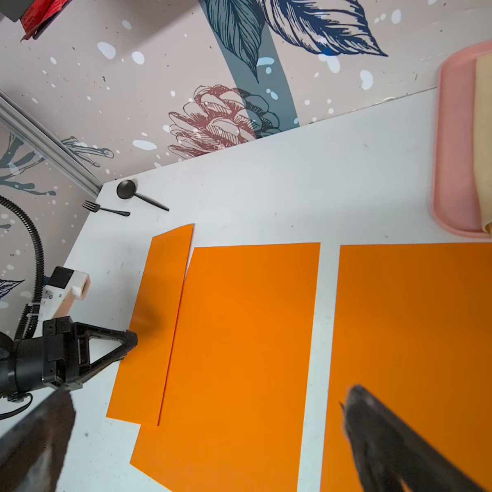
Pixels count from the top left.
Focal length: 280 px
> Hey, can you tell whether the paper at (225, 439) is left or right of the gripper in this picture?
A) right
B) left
A
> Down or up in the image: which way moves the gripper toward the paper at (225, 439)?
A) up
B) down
B
